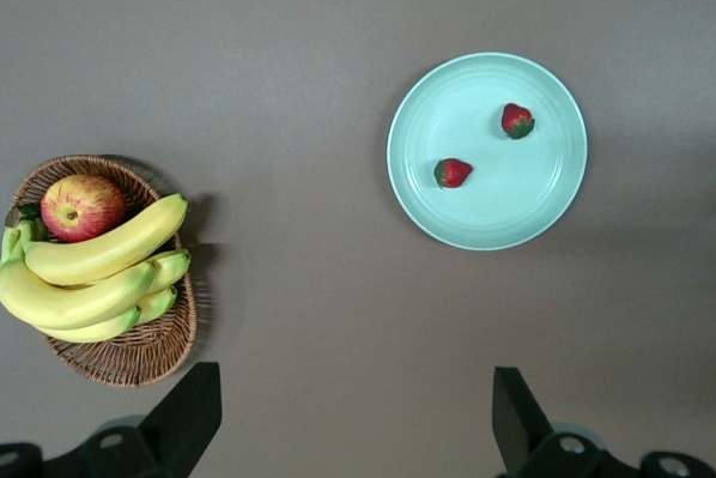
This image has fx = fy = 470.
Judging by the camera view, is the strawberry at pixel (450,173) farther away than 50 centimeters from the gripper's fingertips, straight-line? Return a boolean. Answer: False
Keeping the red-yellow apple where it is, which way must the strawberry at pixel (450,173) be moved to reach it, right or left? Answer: left
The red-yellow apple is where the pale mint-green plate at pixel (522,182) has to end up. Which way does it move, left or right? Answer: left
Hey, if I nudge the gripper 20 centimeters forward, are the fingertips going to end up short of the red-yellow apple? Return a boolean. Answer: True
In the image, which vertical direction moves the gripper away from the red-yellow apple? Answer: down
